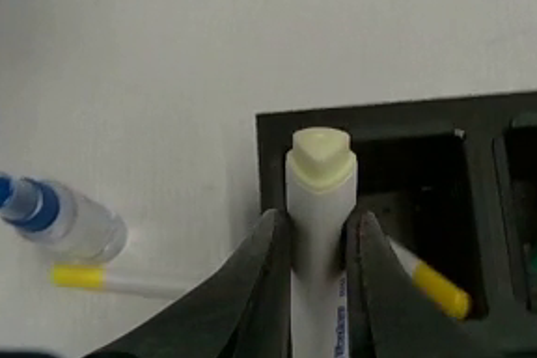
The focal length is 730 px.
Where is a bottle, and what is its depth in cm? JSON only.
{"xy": [43, 211], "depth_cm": 32.3}
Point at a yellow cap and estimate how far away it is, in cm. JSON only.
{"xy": [64, 276], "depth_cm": 41.0}
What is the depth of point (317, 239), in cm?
13.7
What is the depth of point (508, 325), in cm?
28.3
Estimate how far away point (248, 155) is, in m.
0.435
